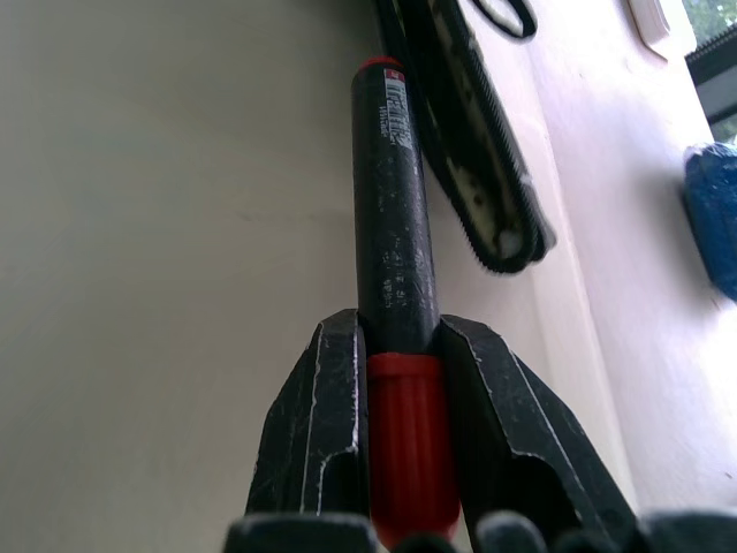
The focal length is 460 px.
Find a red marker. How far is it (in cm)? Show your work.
Position in the image: (393, 229)
Opposite edges: (359, 304), (434, 299)
Size in the image = √((434 − 359)² + (304 − 299)²) = 75 px
Real size ≈ 1.5 cm
Depth = focal length × real size / size in the image = 460 × 1.5 / 75 = 9.2 cm
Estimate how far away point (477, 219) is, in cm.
16.3
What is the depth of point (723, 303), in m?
0.391
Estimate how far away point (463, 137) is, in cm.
15.9
